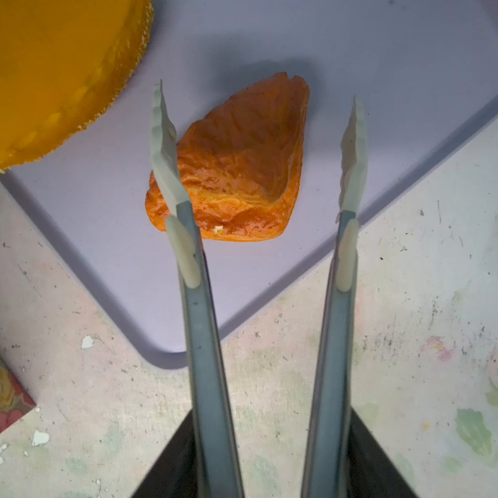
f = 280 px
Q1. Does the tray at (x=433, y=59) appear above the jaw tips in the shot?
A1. Yes.

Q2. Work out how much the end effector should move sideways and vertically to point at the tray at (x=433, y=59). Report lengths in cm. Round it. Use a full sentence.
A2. To point right at the tray at (x=433, y=59), I need to shift 14 cm right and 12 cm up.

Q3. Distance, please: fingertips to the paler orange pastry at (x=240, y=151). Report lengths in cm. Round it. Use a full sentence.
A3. The paler orange pastry at (x=240, y=151) lies roughly 15 cm from the fingertips.

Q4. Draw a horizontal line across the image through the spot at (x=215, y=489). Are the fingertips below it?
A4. No.

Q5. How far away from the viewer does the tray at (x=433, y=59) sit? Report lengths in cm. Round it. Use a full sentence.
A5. Looking through the camera, the tray at (x=433, y=59) is about 22 cm away.

